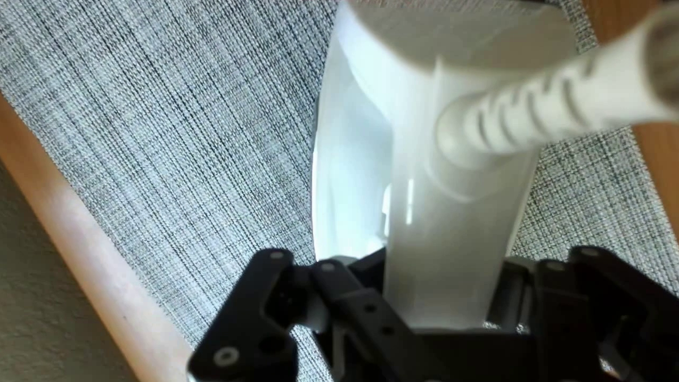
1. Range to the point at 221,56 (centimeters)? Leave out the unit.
23.1
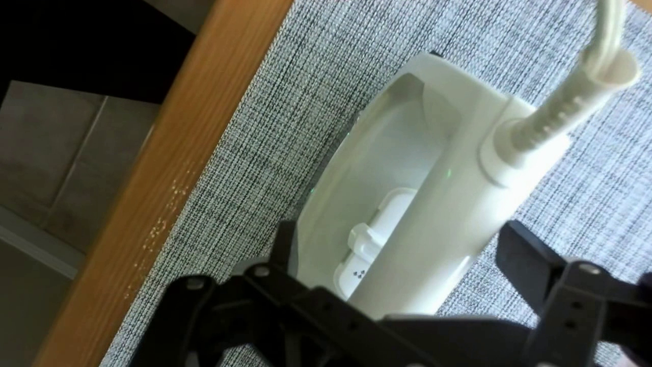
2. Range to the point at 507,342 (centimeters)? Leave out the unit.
8.7
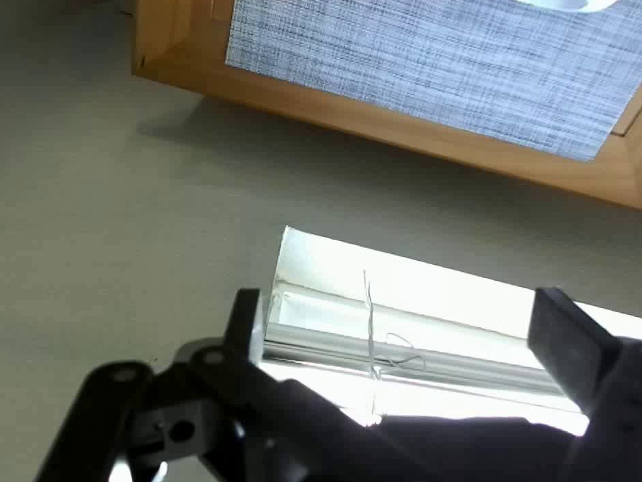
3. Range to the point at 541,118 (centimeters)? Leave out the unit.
57.8
